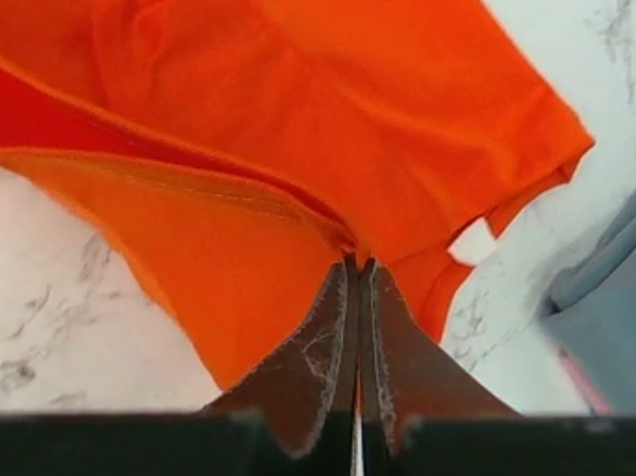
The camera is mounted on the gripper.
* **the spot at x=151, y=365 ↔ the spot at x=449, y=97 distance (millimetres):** 196
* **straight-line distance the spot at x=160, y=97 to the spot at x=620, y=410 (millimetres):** 273
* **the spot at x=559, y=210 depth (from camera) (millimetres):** 408
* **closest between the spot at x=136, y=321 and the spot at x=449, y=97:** spot at x=136, y=321
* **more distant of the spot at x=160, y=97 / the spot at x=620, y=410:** spot at x=620, y=410
